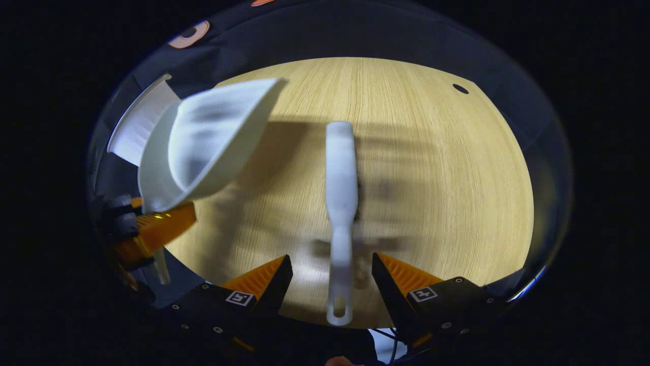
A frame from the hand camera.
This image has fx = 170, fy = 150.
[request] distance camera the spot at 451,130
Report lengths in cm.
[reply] About 19.7 centimeters from the camera.
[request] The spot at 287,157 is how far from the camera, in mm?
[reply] About 223 millimeters.
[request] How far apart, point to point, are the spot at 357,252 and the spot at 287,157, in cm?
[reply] I'd say 16.9 centimeters.
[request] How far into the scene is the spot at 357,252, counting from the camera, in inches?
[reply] 6.7 inches.
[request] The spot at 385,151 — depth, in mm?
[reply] About 204 millimeters from the camera.
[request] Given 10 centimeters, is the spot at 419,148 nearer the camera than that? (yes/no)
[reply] no
